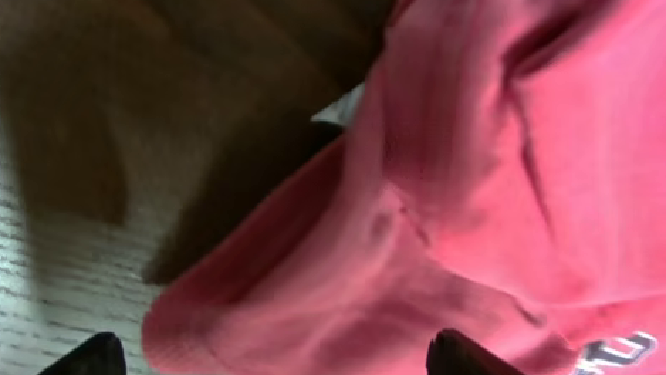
The shirt at x=389, y=290, relative to the gripper: left side or right side? right
Give the along-axis distance from the fingertip plane to the shirt at x=389, y=290. Round it. approx. 4 cm
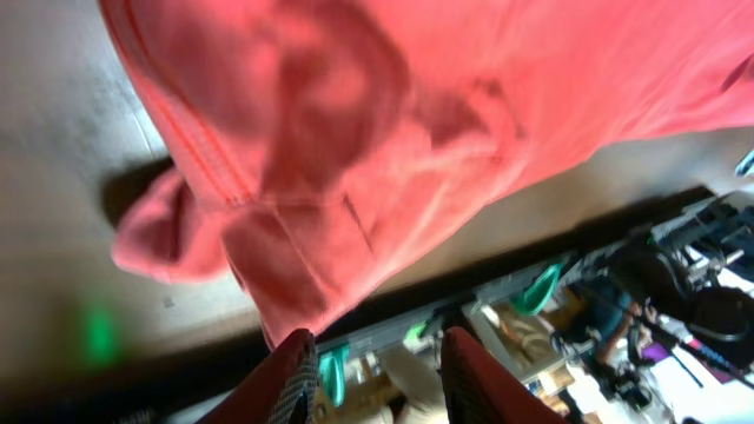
Give the along-axis distance from the fingertip plane to the red cloth at x=354, y=153. Round it. approx. 6 cm
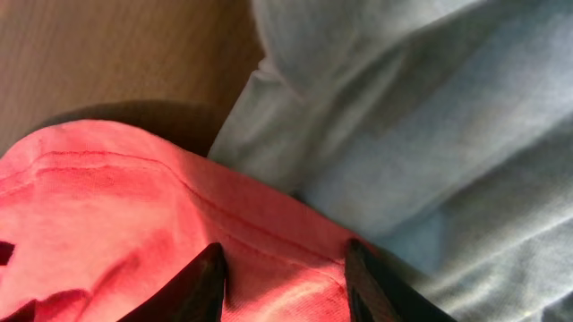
Give the along-axis distance from the fingertip plane to the red hem at x=116, y=161. Round it. approx. 3 cm
